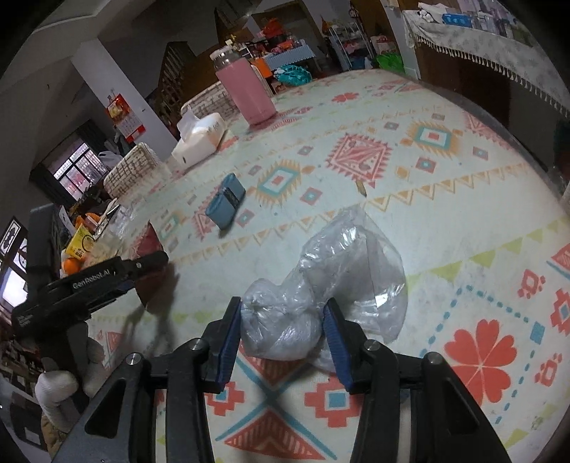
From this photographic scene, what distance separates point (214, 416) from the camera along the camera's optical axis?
0.114m

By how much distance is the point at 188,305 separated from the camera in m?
0.188

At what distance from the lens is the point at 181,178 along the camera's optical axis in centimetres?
41.9

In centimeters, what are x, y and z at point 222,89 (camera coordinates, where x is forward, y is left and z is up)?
(72.6, 25.0, 65.9)

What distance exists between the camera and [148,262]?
18.6 centimetres

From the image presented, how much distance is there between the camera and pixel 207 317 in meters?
0.170

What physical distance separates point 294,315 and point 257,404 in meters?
0.066

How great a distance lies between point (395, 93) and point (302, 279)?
35.7 cm

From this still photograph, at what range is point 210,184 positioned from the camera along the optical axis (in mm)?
321

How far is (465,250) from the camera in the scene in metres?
0.105

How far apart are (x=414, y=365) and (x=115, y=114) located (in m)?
3.279

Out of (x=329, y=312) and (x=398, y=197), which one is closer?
(x=329, y=312)

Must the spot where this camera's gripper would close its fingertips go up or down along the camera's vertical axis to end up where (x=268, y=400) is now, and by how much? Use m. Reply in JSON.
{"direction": "down", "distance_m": 0.058}

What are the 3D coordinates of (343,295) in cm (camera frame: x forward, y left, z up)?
(11.8, -3.5, -2.8)

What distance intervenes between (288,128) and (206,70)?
411.7 centimetres

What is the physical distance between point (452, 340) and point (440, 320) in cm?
1.4

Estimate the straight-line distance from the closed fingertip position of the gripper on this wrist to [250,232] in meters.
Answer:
0.097

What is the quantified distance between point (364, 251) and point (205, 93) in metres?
0.987

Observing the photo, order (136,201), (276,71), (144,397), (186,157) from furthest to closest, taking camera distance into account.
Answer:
1. (276,71)
2. (136,201)
3. (186,157)
4. (144,397)

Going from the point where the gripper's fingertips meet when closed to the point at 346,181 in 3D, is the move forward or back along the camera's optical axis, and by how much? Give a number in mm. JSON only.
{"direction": "forward", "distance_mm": 61}

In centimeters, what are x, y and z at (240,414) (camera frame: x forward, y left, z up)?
(11.0, 2.7, -10.9)

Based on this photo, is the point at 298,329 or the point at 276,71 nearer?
the point at 298,329

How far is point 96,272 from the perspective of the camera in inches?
4.73

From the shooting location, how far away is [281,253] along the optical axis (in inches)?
6.90

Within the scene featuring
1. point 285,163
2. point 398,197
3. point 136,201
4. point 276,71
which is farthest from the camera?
point 276,71

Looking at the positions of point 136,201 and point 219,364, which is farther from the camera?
point 136,201

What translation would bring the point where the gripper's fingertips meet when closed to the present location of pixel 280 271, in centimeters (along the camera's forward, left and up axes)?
(3.5, 0.2, 1.7)
